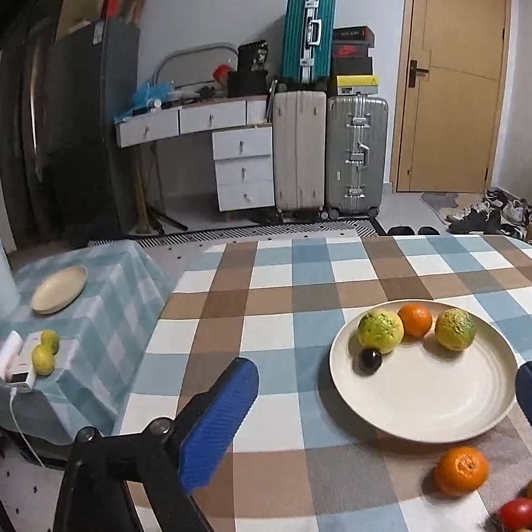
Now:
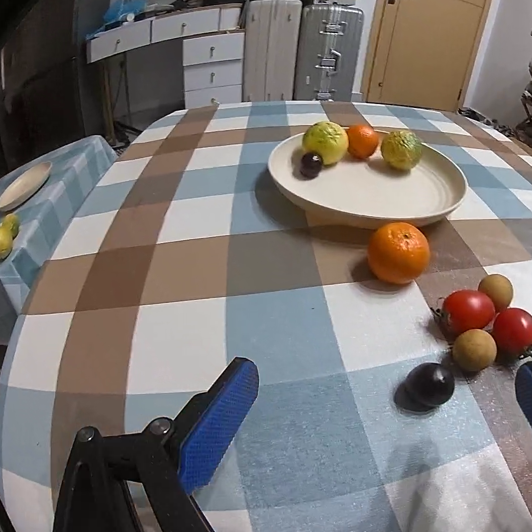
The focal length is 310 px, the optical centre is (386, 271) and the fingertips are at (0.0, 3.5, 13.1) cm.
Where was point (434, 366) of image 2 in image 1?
out of view
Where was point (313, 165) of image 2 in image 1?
[373, 360]
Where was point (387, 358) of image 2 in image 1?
out of view
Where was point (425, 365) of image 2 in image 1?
out of view
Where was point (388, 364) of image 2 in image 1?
out of view
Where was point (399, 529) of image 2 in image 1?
out of view
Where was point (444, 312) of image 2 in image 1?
[499, 519]
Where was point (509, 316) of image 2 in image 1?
out of view
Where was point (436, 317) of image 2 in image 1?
[492, 520]
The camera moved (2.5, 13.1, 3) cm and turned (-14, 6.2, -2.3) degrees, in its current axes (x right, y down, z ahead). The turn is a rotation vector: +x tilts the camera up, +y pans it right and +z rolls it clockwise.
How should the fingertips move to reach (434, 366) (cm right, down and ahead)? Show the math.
Match in image 1: out of view, so can't triangulate
Depth ≈ 16.5 cm
Right of the camera ≈ 2.7 cm
Down from the camera ≈ 5.3 cm
From the fingertips = (right, down, depth) − fingertips = (2.7, 5.3, 16.5) − (0.0, 3.5, 13.1) = (2.7, 1.8, 3.4) cm
Between the fingers? no
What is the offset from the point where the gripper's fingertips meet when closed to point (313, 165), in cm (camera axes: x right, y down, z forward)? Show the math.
Match in image 1: (373, 360)
Lens distortion: too large to triangulate
Depth ≈ 31.7 cm
Right of the camera ≈ -7.9 cm
Down from the camera ≈ -11.5 cm
From the fingertips = (right, down, depth) − fingertips = (-7.9, -11.5, 31.7) − (0.0, 3.5, 13.1) = (-7.9, -15.0, 18.6) cm
Between the fingers? no
